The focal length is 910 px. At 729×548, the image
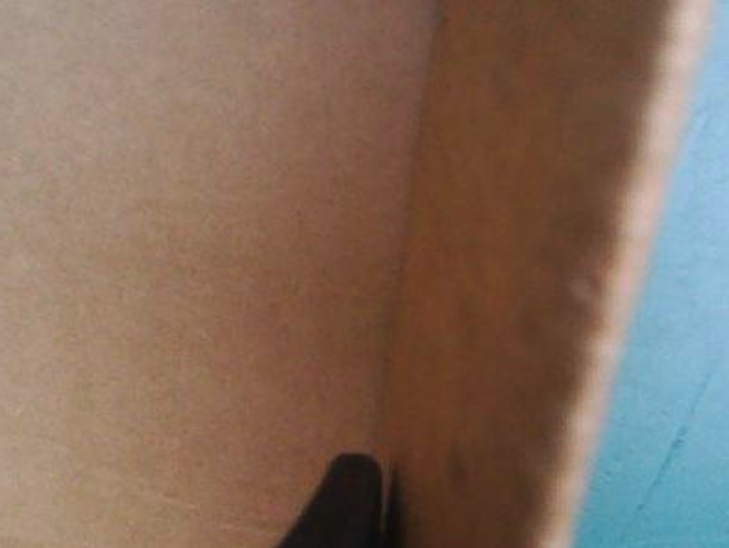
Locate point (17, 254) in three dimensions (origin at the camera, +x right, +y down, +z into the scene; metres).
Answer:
(-0.067, -0.004, 0.181)

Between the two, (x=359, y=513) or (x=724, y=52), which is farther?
(x=724, y=52)

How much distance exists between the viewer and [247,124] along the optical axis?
0.174 m

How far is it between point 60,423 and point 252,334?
4.4 centimetres

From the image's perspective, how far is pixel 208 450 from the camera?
189 mm

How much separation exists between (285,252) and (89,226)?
3.8 centimetres

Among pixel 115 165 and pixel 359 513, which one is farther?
pixel 115 165

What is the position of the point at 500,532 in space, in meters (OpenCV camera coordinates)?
(0.011, 0.020, 0.071)

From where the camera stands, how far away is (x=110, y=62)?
0.567 feet

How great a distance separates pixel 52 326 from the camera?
18.4cm

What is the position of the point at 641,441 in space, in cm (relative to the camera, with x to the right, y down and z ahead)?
(5.7, 3.5, 18.6)

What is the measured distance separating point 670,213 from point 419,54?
2.27 inches

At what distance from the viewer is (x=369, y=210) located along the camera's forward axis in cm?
17.6

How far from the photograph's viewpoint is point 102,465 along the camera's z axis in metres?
0.191

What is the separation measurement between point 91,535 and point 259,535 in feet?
0.115

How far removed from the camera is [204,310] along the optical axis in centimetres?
18.2

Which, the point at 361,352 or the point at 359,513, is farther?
the point at 361,352

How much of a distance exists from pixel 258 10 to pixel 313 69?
0.014 m

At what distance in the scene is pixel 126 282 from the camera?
0.597 ft

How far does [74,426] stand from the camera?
18.9cm

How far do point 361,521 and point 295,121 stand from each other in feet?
0.309
